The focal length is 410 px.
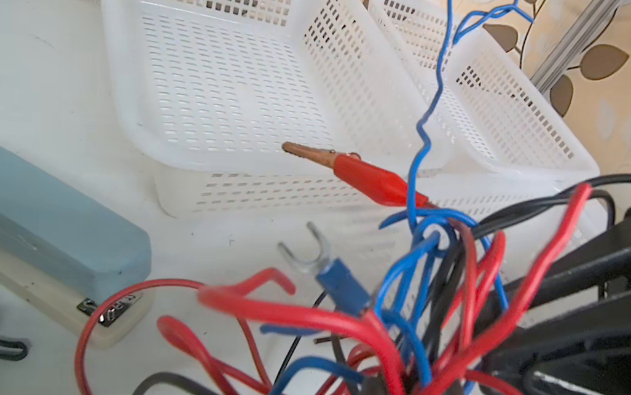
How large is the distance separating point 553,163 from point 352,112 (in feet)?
0.983

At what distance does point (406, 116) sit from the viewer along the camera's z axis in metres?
0.410

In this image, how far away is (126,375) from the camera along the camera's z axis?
282mm

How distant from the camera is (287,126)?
18.22 inches

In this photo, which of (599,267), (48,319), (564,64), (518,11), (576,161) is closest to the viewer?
(599,267)

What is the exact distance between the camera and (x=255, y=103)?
1.531ft

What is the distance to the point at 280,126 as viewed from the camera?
45.9 centimetres

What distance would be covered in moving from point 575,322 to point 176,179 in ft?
0.836

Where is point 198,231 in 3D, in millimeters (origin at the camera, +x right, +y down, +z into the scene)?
(-86, 23, 355)

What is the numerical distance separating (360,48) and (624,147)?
0.583 m

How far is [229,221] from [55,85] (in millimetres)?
179

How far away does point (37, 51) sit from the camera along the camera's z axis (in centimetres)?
41.4

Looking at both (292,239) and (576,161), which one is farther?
(576,161)

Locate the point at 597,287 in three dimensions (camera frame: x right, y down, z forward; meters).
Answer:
(0.106, 0.033, 0.139)

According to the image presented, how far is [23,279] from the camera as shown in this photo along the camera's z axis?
0.934 ft

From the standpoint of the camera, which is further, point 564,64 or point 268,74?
point 564,64

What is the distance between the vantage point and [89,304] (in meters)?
0.290

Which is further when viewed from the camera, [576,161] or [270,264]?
[576,161]

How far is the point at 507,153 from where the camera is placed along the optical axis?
59.0 centimetres

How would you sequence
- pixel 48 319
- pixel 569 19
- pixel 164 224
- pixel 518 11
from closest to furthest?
pixel 48 319 < pixel 164 224 < pixel 518 11 < pixel 569 19

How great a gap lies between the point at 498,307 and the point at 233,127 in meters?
0.347

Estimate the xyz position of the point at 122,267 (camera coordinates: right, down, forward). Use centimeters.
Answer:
(-9.8, 3.3, 25.2)

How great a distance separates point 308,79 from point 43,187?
1.059ft
